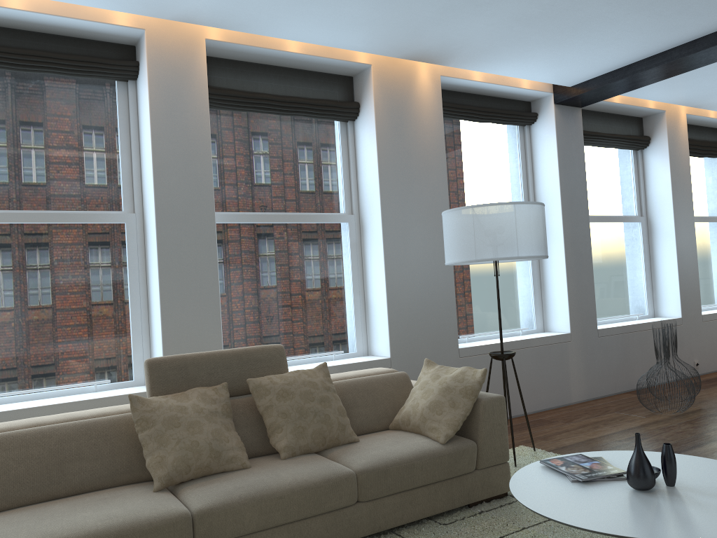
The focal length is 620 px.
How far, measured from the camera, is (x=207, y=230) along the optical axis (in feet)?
13.7

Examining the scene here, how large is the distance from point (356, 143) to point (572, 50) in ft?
6.06

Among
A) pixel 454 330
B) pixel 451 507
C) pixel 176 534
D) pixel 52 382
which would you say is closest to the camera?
pixel 176 534

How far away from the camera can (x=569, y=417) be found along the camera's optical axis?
17.7 feet

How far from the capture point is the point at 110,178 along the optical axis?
4.22 m

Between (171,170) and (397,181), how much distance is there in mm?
1802

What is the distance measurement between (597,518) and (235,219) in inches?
129

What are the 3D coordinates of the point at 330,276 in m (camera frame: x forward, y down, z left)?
(5.01, 0.06, 0.23)

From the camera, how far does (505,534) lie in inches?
117

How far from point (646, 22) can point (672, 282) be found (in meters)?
3.53

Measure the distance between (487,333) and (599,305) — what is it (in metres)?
1.68

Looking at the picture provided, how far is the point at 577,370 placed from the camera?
5.97m

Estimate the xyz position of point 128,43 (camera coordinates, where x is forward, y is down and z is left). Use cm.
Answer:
(423, -153, 157)

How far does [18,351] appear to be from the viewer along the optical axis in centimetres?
385

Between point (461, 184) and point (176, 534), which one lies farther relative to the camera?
point (461, 184)

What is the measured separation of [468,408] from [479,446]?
211 millimetres

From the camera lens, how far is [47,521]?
247 centimetres

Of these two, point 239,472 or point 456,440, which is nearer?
point 239,472

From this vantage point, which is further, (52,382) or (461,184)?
(461,184)

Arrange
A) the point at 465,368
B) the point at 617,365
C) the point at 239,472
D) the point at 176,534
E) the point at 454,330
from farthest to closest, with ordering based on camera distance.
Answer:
1. the point at 617,365
2. the point at 454,330
3. the point at 465,368
4. the point at 239,472
5. the point at 176,534

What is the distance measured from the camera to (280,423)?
3.25 meters

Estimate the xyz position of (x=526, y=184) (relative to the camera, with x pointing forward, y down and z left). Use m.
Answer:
(6.27, -0.85, -1.69)

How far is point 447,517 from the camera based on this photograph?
3241mm
